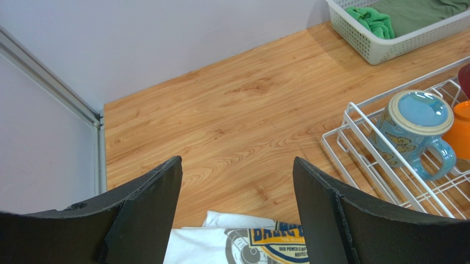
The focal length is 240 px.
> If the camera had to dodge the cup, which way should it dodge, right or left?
left
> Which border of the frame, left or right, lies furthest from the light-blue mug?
left
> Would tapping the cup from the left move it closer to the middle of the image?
no
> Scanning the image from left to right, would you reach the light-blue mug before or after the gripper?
after
